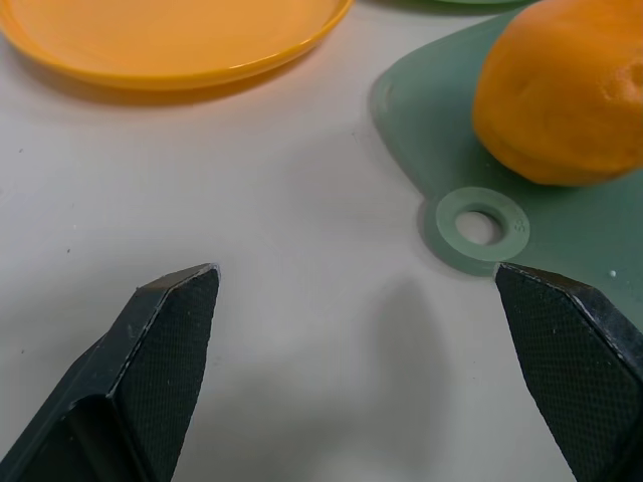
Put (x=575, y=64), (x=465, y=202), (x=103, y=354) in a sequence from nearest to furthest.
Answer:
(x=103, y=354) → (x=575, y=64) → (x=465, y=202)

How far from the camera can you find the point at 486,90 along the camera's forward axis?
0.468 ft

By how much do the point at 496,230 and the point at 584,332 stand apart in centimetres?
8.3

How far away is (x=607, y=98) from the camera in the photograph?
11.1cm

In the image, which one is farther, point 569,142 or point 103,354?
point 569,142

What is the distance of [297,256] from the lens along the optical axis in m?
0.142

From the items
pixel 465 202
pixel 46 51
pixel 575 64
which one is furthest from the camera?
pixel 46 51

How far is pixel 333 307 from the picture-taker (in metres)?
0.131

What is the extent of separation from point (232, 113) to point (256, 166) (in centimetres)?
3.6

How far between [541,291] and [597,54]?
7.8cm

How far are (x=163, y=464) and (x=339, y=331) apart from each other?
0.068m

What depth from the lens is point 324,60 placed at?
0.207m

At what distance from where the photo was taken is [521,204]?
15.2 centimetres

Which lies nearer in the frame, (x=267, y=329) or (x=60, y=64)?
(x=267, y=329)

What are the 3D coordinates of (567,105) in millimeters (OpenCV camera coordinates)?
(74, -41, 118)

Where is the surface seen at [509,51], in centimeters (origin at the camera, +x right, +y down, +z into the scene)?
(6.2, -6.3, 13.0)

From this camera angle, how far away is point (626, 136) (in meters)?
0.116

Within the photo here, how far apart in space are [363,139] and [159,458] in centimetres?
14.4

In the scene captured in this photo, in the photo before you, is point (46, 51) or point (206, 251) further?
point (46, 51)

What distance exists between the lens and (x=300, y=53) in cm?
19.6

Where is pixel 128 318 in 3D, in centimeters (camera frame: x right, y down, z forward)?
(-3.4, 1.3, 6.8)

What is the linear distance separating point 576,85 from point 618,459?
10.0 cm

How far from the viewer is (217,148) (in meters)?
0.171
